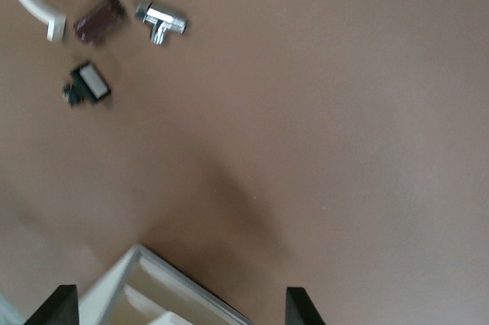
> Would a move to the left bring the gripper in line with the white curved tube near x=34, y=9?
Yes.
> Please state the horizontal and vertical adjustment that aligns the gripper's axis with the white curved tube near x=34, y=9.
Left 19.4 cm, up 23.6 cm.
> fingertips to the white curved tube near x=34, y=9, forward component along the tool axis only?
27.8 cm.
